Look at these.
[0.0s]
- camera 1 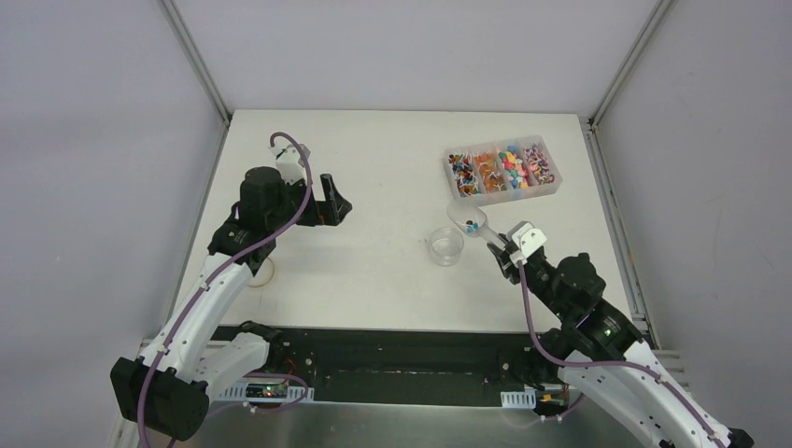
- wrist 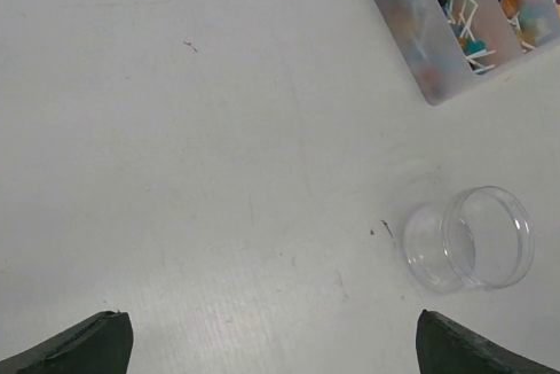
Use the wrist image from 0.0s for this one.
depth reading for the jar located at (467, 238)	45 cm
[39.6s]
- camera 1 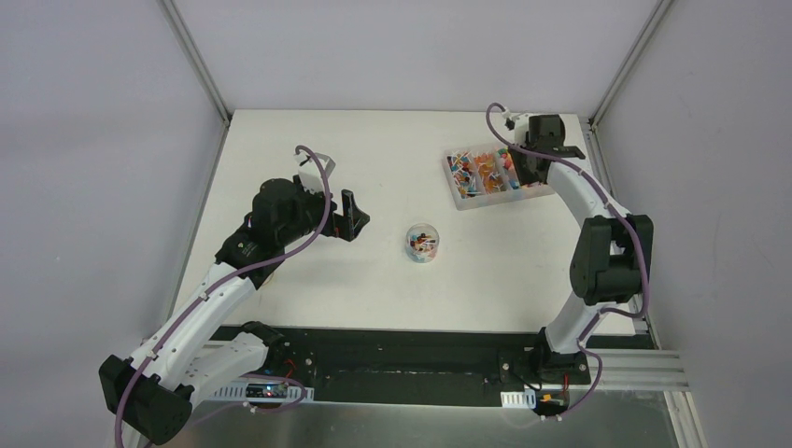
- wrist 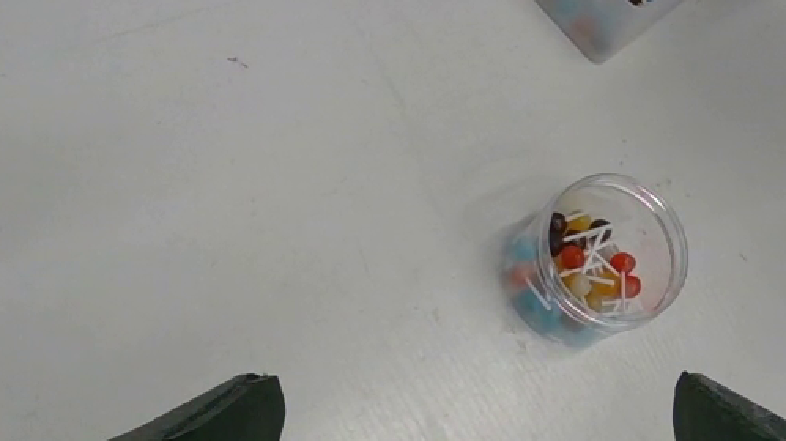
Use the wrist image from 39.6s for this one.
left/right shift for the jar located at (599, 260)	6 cm right
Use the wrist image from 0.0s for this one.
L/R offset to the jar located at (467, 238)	18 cm right
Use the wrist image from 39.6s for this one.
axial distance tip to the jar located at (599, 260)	17 cm
